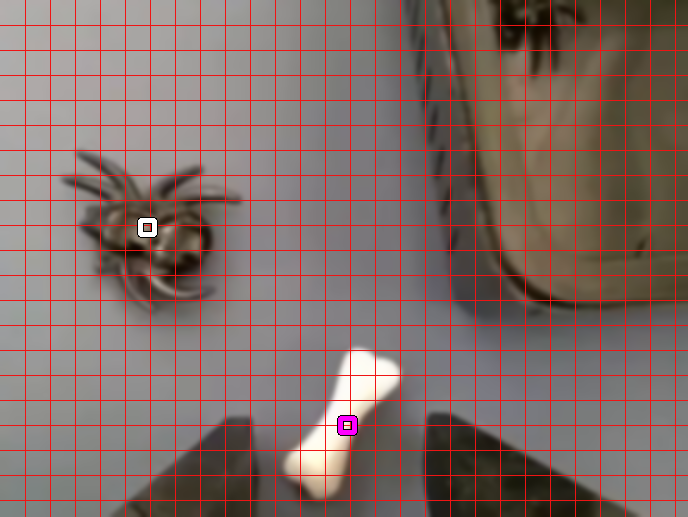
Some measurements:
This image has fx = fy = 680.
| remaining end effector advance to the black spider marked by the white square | 22 millimeters |
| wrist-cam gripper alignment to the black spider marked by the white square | Left 32 millimeters and up 33 millimeters |
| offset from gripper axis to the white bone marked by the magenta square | Right 2 millimeters and up 4 millimeters |
